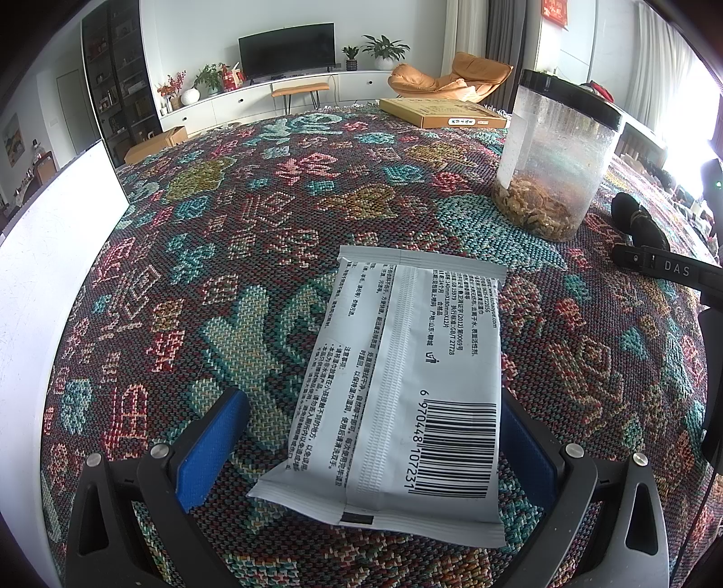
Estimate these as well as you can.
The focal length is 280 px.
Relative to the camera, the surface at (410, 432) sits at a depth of 0.077 metres.
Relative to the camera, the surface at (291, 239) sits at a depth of 0.171 metres.
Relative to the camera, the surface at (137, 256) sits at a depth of 0.170 metres.
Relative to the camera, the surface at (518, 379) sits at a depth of 0.113 metres.
